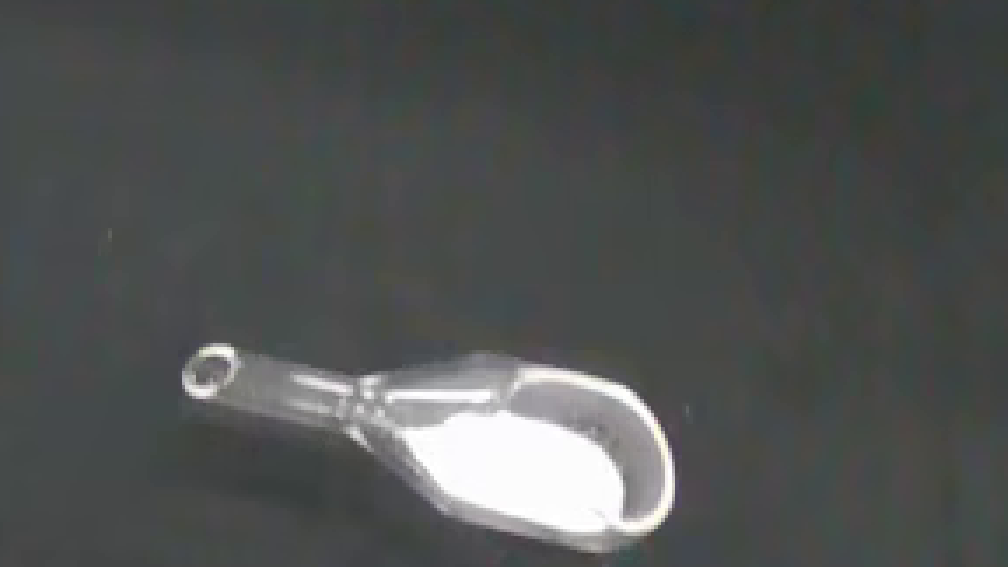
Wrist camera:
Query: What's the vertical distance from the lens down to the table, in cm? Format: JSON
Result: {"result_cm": 40.3}
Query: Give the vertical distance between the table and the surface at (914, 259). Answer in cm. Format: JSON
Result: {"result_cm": 0.0}
